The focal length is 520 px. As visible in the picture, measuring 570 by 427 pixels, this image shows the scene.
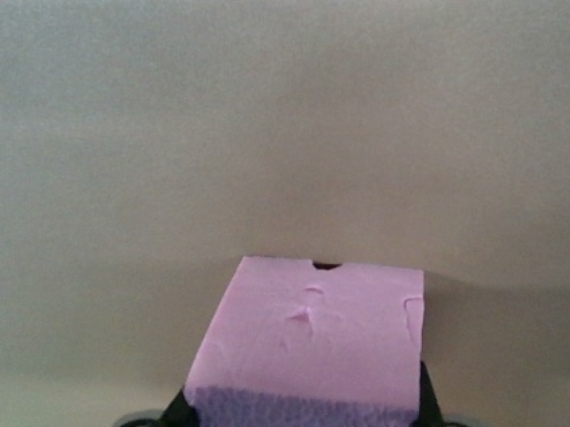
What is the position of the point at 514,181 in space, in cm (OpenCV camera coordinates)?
(6.7, -0.9, 14.6)

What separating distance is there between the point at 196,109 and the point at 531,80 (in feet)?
0.313

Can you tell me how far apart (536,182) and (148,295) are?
5.40 inches

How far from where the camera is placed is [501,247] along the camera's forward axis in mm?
156

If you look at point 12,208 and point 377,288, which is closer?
point 377,288

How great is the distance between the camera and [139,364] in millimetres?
212

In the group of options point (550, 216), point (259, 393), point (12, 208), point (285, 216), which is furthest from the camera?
point (12, 208)

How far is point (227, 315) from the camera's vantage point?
153 millimetres

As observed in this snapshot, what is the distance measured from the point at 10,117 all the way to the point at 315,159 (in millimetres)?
98

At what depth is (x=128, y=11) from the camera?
14.9 centimetres

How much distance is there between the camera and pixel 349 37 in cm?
13.8

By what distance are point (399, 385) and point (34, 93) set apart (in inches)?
5.41

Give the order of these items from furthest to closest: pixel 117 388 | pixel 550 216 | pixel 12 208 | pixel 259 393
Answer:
pixel 117 388, pixel 12 208, pixel 550 216, pixel 259 393

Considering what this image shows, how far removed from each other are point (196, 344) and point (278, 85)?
105 millimetres

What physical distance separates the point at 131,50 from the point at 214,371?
0.092 m

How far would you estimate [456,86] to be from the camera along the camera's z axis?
0.452 feet

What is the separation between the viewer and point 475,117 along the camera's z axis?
0.460ft

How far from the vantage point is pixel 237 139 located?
159 millimetres

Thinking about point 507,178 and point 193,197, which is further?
point 193,197

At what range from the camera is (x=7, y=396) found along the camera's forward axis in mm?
237

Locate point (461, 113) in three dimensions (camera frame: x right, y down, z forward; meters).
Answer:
(0.049, -0.028, 0.140)

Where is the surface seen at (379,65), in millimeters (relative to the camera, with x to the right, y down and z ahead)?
(26, -40, 140)

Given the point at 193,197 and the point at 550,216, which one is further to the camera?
the point at 193,197
